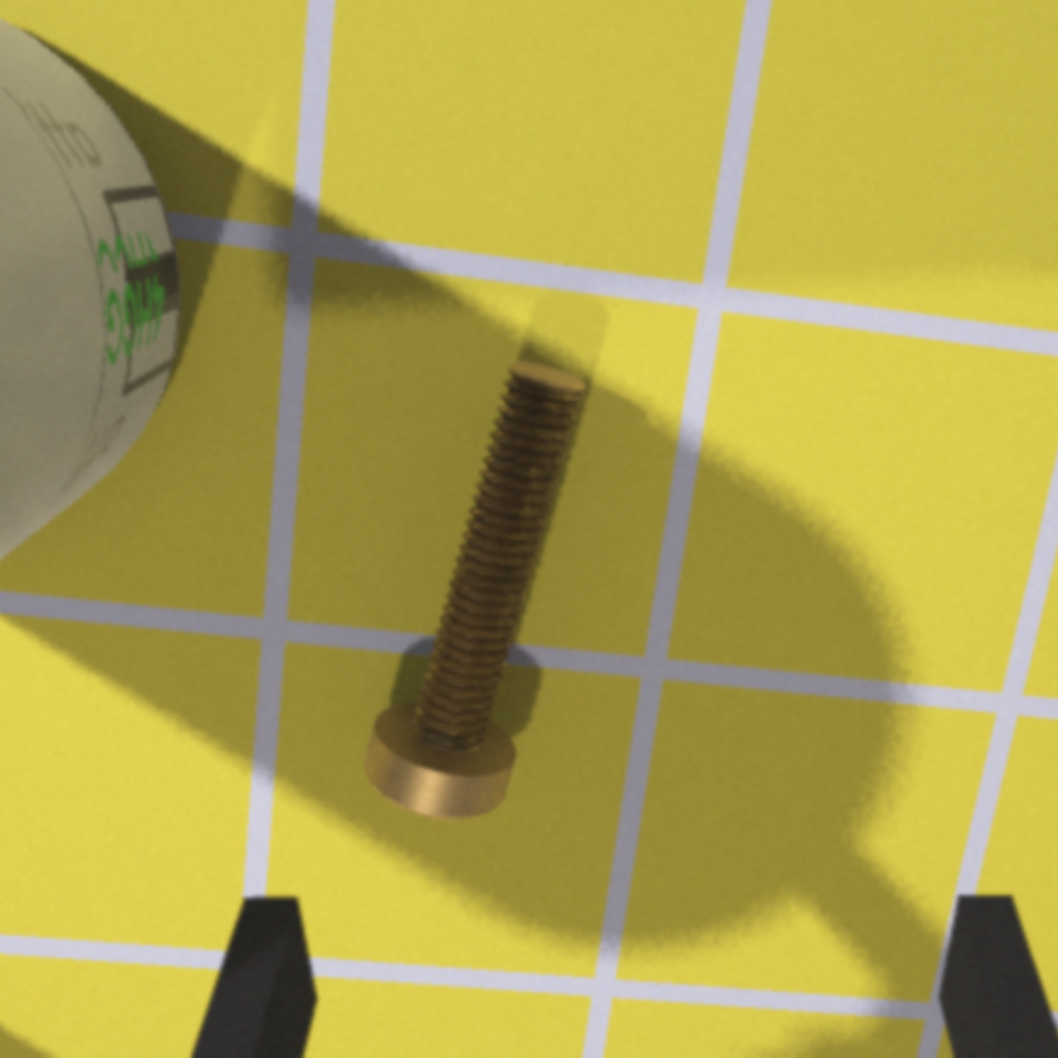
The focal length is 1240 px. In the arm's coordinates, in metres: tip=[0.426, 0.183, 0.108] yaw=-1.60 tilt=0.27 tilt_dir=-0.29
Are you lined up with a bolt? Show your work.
Bolt: at (480, 616)
Where the gripper would land: (587, 591)
Offset right in the image ≈ -0.013 m
Offset up in the image ≈ 0.002 m
Image right, in the arm's axes = (cos(yaw), sin(yaw)) = (cos(-1.60), sin(-1.60)) = (-0.029, -1.000)
Image up, in the arm's axes = (-sin(yaw), cos(yaw)) = (1.000, -0.029)
Move = offset right × image right + offset up × image up = -0.013 × (-0.029, -1.000) + 0.002 × (1.000, -0.029) = (0.002, 0.013) m
Goal = tip + move = (0.426, 0.183) + (0.002, 0.013) = (0.428, 0.196) m
Distance to move = √(0.002² + 0.013²) = 0.013 m
Lined up (within 0.02 m)? 0.013 < 0.02, so yes
